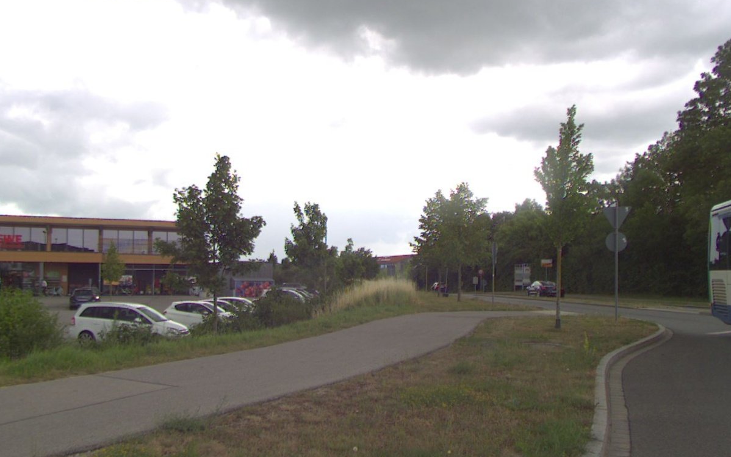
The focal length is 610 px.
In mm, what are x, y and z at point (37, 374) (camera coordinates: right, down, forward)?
(-4351, 1851, 7583)

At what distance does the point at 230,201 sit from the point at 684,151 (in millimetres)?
31208

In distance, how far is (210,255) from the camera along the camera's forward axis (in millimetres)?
17810

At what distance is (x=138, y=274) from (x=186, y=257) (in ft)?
175

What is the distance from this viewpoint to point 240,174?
18.4 m

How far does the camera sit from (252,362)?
8935mm

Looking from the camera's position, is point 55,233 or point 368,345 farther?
point 55,233

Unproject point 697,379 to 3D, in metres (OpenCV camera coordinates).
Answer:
(4.40, 1.95, 8.45)

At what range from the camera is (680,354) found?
1067 cm

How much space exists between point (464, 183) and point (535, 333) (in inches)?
789

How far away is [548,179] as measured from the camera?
1559cm

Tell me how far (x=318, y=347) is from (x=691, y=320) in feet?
44.7

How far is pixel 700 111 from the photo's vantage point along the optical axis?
4204 centimetres

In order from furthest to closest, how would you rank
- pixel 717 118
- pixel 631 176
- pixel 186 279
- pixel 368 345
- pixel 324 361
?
pixel 631 176 → pixel 717 118 → pixel 186 279 → pixel 368 345 → pixel 324 361

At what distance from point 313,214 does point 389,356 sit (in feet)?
80.4

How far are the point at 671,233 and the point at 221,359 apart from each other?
43551mm

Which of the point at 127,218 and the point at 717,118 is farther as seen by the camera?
the point at 127,218

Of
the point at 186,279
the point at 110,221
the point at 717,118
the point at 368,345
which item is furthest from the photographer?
the point at 110,221

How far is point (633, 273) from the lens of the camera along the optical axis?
1933 inches

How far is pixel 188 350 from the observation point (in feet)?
33.5

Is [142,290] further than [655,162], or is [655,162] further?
[142,290]

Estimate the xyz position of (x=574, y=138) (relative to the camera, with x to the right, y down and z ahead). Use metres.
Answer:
(5.07, -2.10, 15.56)

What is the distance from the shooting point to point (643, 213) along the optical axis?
156 feet
